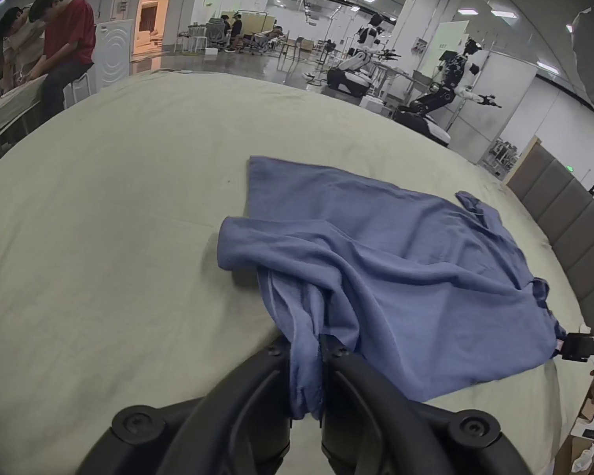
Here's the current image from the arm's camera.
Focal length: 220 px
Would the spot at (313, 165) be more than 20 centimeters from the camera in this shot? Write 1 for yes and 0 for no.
1
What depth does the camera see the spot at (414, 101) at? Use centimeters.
203.3 centimeters, roughly.
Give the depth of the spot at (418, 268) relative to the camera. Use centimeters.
I'd estimate 19.0 centimeters.
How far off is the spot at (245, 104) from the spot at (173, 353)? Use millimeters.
Looks like 526 millimeters.
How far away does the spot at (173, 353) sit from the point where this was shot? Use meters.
That's 0.124 meters.
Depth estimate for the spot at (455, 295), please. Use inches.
Depth: 7.6 inches.
